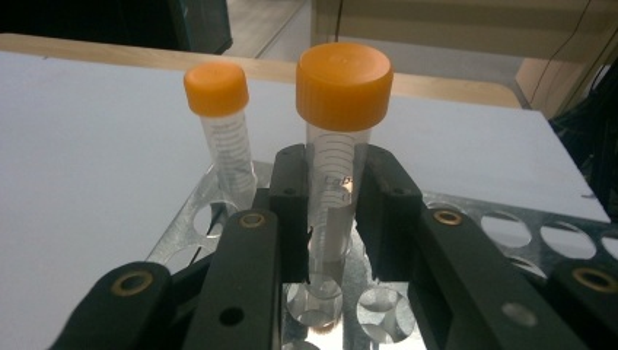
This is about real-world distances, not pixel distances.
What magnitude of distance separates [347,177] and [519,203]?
0.219 metres

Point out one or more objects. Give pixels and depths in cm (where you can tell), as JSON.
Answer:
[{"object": "metal tube rack", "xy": [510, 226]}, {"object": "orange cap", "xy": [343, 94], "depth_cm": 6.0}]

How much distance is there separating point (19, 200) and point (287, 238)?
0.258 meters

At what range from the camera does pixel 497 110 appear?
0.335m

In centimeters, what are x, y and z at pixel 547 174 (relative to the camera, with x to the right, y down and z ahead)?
(19.9, 0.0, 26.2)

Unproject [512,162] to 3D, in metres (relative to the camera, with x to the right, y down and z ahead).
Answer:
(0.176, -0.010, 0.272)

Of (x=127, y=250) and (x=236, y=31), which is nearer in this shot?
(x=127, y=250)

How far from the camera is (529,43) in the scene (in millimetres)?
1263

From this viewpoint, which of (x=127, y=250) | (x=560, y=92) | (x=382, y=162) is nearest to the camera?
(x=382, y=162)

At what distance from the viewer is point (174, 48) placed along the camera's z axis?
1433 millimetres

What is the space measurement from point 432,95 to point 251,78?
23.3 centimetres

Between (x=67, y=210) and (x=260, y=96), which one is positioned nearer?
(x=67, y=210)

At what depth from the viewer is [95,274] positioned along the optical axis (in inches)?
7.44

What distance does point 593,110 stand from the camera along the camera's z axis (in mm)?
1050

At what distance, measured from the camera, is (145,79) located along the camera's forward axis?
0.371 metres

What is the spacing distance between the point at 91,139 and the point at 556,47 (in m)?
1.592

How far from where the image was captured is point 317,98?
0.063 meters

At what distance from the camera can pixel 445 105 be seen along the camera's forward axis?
34.0cm
